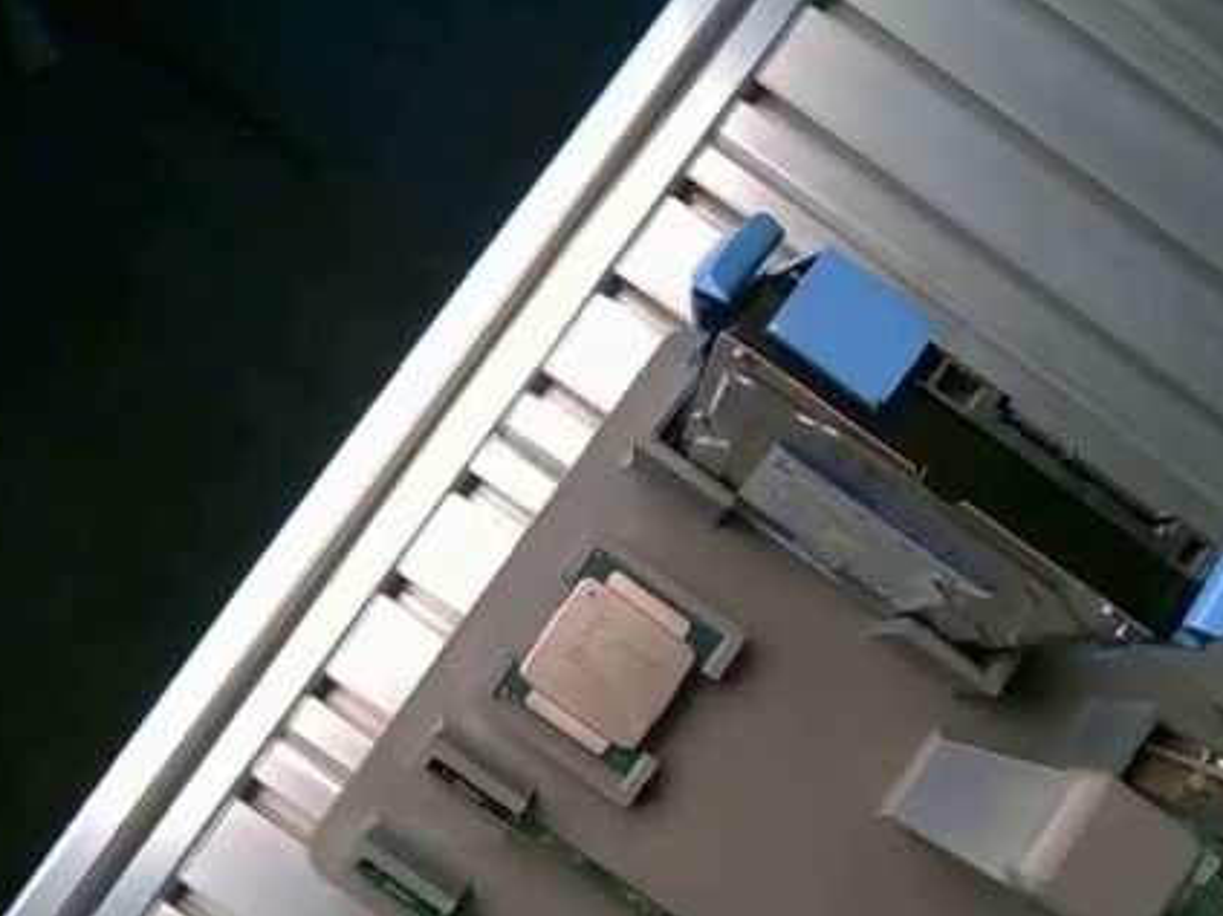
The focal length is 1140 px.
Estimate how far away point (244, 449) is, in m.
1.17
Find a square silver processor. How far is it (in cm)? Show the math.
Location: (608, 663)
Edge pixels: (553, 616), (673, 702)
Size in pixels = √((673 - 553)² + (702 - 616)²) = 148 px
True size ≈ 4.5 cm
Depth = focal length × true size / size in pixels = 1140 × 4.5 / 148 = 34.7 cm
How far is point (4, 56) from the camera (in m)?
1.20
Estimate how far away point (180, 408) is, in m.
1.18
